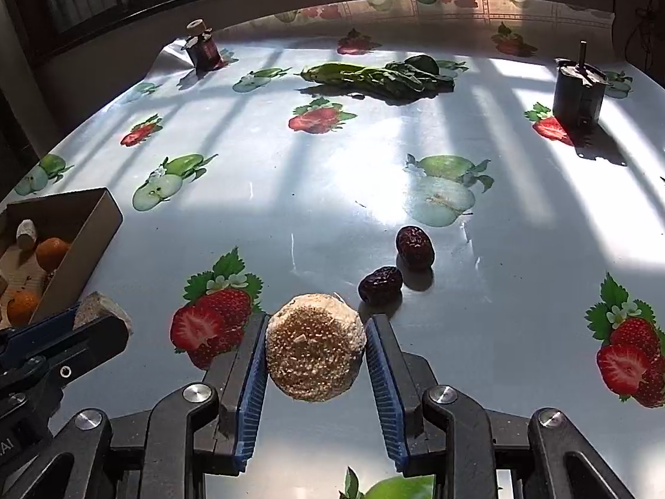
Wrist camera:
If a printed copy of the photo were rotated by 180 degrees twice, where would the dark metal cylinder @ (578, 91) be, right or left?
right
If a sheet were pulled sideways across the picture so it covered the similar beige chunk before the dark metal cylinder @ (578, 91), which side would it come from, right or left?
left
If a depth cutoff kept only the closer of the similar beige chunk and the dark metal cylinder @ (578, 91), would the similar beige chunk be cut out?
no
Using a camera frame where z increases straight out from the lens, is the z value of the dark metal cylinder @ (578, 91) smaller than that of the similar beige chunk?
no
